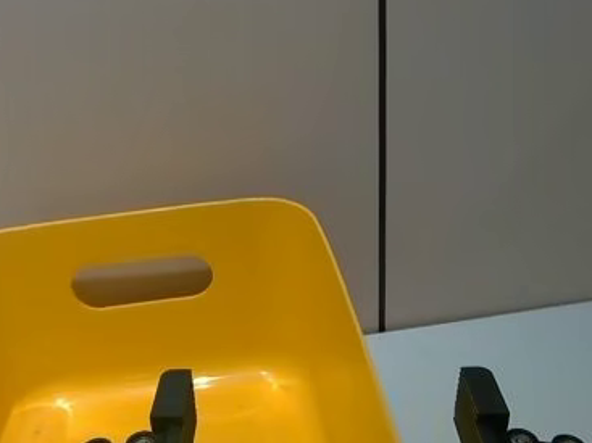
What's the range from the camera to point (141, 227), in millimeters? Roughly 348 mm.
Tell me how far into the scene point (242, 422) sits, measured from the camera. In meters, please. Roughly 0.364 m.
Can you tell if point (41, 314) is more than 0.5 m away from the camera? No.
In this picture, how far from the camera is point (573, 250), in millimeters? Roughly 416 mm.
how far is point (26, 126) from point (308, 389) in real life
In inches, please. Roughly 8.3 in.
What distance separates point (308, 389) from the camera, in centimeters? Roughly 36.9 cm.
